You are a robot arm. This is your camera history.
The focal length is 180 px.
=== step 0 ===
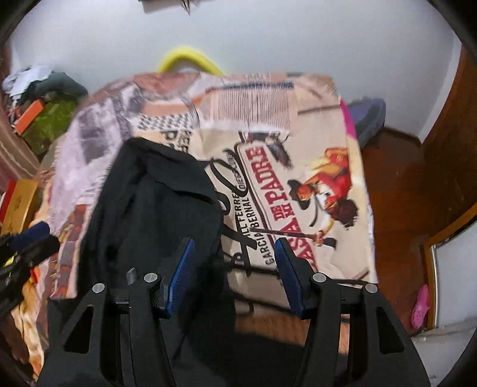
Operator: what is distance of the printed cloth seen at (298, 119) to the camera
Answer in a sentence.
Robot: Measured from the camera, the printed cloth seen at (298, 119) is 35.1cm away.
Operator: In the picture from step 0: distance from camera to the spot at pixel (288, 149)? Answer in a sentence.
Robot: The spot at pixel (288, 149) sits 34.2cm from the camera.
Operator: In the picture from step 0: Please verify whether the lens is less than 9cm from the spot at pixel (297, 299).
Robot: yes
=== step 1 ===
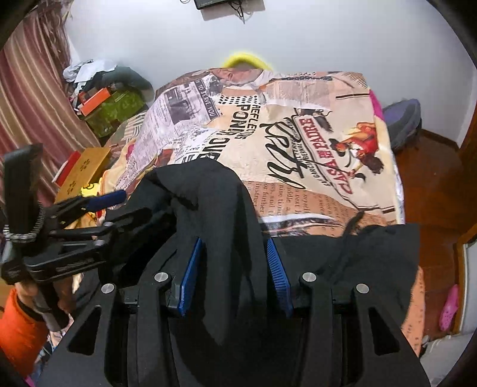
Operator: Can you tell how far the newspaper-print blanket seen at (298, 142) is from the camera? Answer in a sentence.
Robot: The photo places the newspaper-print blanket seen at (298, 142) at a depth of 37.3cm.
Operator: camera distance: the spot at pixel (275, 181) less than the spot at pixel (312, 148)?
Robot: yes
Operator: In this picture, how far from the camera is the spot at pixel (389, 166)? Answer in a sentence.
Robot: Looking through the camera, the spot at pixel (389, 166) is about 33.2cm away.
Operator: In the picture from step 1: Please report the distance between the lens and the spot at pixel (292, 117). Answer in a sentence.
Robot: The range from the camera to the spot at pixel (292, 117) is 43.4cm.
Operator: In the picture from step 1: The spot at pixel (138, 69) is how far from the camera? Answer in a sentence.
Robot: From where the picture was taken, the spot at pixel (138, 69) is about 116.8cm away.
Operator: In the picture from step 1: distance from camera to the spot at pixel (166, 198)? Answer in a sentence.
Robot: The scene depth at the spot at pixel (166, 198) is 18.7cm.
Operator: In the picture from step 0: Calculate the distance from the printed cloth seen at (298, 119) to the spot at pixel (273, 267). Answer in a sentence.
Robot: The printed cloth seen at (298, 119) and the spot at pixel (273, 267) are 30.4cm apart.
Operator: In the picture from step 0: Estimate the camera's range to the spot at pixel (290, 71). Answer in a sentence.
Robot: From the lens, the spot at pixel (290, 71) is about 90.0cm away.
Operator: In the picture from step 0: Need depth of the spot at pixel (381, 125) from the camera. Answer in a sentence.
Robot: Judging by eye, the spot at pixel (381, 125) is 79.2cm from the camera.
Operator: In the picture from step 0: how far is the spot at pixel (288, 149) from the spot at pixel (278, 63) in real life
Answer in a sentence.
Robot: Taking depth into account, the spot at pixel (278, 63) and the spot at pixel (288, 149) are 89.9cm apart.
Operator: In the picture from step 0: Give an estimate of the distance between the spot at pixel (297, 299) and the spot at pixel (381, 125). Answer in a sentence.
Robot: A string stretched from the spot at pixel (297, 299) to the spot at pixel (381, 125) would measure 125.5cm.
